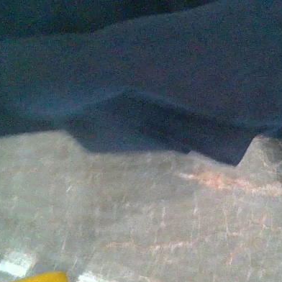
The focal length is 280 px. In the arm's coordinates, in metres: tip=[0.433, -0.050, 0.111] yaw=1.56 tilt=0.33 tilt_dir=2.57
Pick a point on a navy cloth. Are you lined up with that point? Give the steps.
Navy cloth: pixel (202, 79)
Where the gripper would land: (155, 200)
Gap right in the image: about 0.019 m
Gap up in the image: about 0.070 m
Image right, in the arm's axes = (cos(yaw), sin(yaw)) = (cos(1.56), sin(1.56)) = (0.011, 1.000)
Image up, in the arm's axes = (-sin(yaw), cos(yaw)) = (-1.000, 0.011)
Move = gap right * image right + gap up * image up = 0.019 * (0.011, 1.000) + 0.070 * (-1.000, 0.011) = (-0.070, 0.020) m
Target = tip + move = (0.433, -0.050) + (-0.070, 0.020) = (0.363, -0.030) m
Distance to move = sqrt((-0.070)^2 + 0.020^2) = 0.073 m
Lined up (within 0.02 m)? 0.073 >= 0.02, so no
